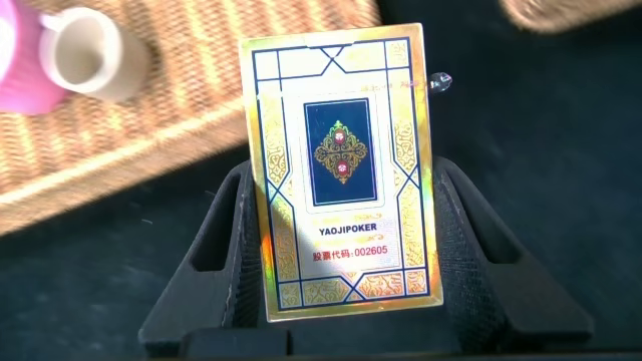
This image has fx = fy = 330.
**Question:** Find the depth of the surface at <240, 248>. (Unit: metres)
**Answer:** Depth: 0.083 metres.

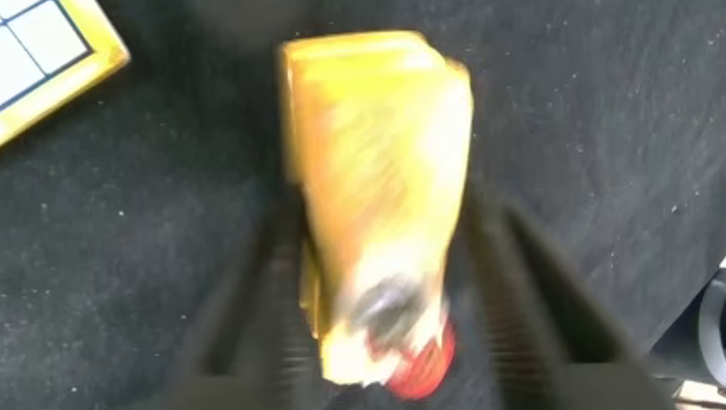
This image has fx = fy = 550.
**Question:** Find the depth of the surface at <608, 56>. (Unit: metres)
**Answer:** Depth: 0.216 metres.

